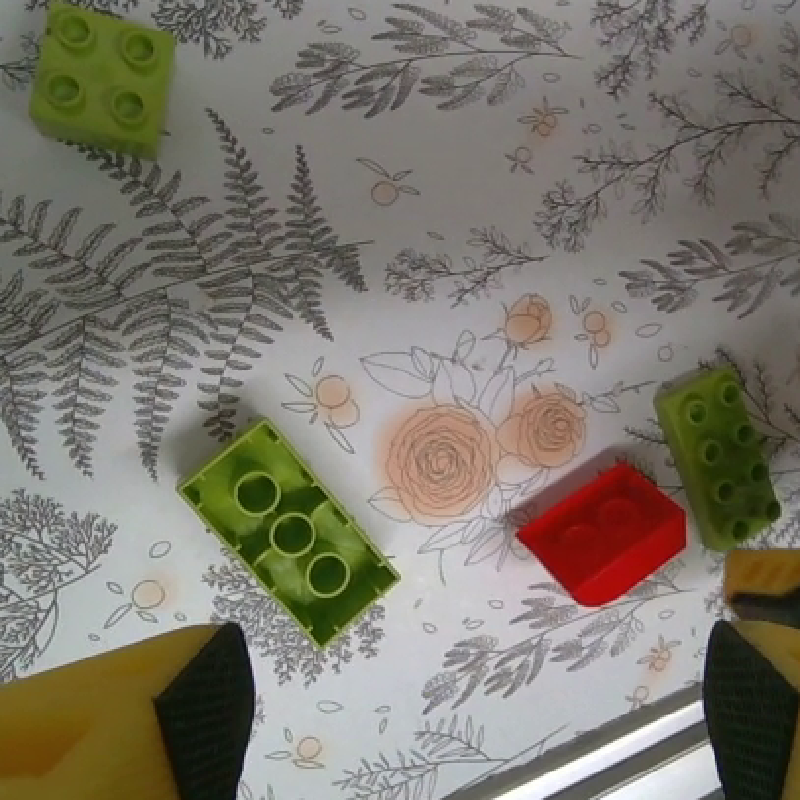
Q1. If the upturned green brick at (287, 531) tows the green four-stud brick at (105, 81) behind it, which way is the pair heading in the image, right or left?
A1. right

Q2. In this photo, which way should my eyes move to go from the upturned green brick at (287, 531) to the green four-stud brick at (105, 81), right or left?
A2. left

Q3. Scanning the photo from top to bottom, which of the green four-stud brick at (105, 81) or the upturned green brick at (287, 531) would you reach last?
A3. the upturned green brick

